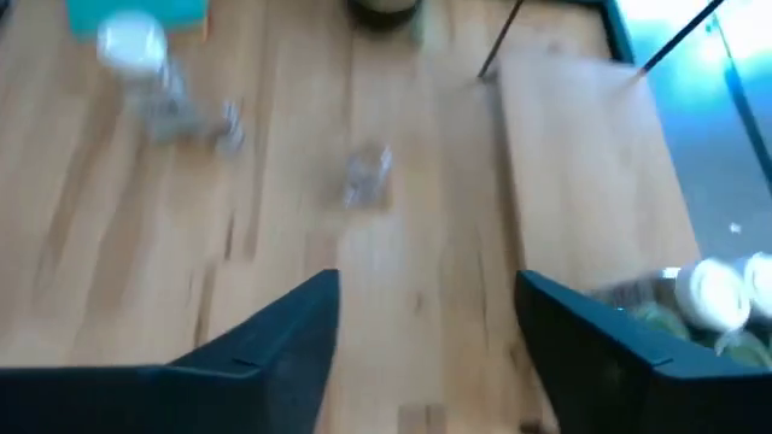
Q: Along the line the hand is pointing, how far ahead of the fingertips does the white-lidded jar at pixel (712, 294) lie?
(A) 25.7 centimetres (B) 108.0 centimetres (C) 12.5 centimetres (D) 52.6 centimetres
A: C
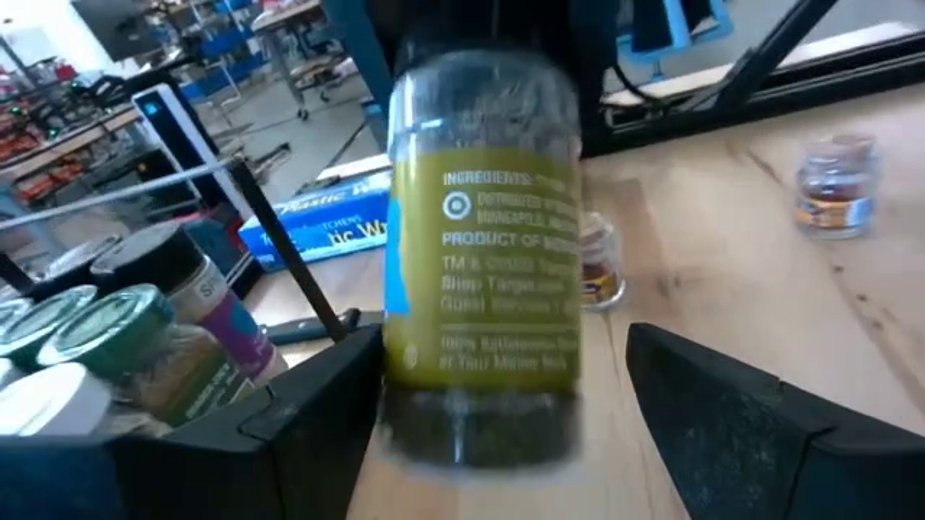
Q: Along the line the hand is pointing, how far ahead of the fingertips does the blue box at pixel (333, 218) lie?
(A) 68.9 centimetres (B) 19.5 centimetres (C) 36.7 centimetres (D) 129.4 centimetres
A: C
